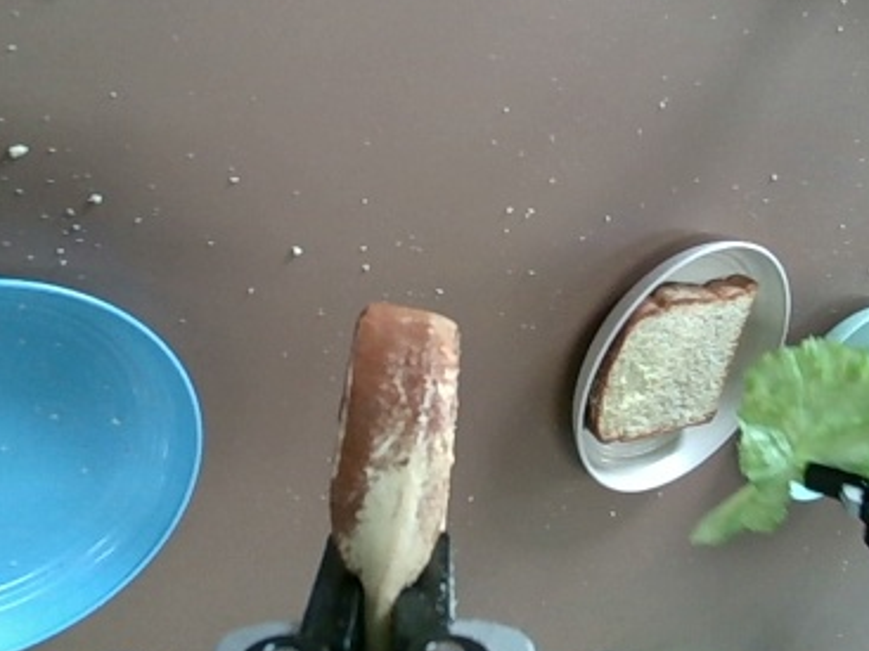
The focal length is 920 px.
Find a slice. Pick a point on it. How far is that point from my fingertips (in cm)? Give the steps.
Where the fingertips would meet: at (387, 584), depth ~ 16.4 cm
Slice: at (664, 370), depth ~ 60.4 cm
Forward = object depth - fingertip depth = 60.4 - 16.4 = 44.0 cm
Right of the fingertips ~ 15.5 cm
Down from the fingertips ~ 2.5 cm
Total distance = sqrt(forward**2 + right**2 + down**2) = sqrt(44.0**2 + 15.5**2 + 2.5**2) = 46.7 cm
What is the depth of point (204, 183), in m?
0.404
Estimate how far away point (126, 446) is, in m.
0.428
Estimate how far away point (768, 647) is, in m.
0.964
